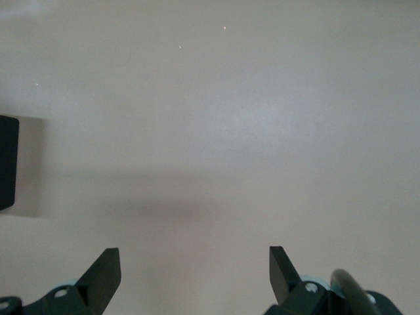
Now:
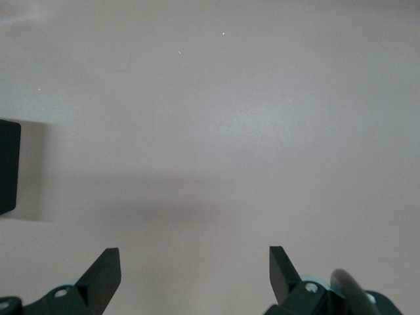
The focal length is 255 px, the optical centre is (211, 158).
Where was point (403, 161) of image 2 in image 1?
[407, 159]
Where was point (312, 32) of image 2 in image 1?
[315, 27]
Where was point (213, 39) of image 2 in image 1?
[214, 34]
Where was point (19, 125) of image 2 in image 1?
[17, 120]
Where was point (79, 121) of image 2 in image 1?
[78, 116]
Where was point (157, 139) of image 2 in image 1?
[157, 135]
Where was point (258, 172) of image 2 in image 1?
[259, 170]
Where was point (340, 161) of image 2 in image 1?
[342, 158]
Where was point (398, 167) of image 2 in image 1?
[401, 165]
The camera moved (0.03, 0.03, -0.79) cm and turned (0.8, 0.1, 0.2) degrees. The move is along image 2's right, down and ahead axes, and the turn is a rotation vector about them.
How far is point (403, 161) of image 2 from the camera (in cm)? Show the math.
Match in image 1: (407, 159)
Lens distortion: small
Corrected for the turn = (407, 159) rotated by (-0.8, -0.1, -0.2) degrees = (406, 162)
Parallax in x = 406 - 403 = 3 px, too small to triangulate
Estimated depth ≈ 61.6 cm
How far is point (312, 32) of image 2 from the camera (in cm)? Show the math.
Match in image 1: (315, 27)
Lens distortion: small
Corrected for the turn = (315, 27) rotated by (-0.8, -0.1, -0.2) degrees = (313, 31)
Parallax in x = 313 - 312 = 1 px, too small to triangulate
Estimated depth ≈ 60.5 cm
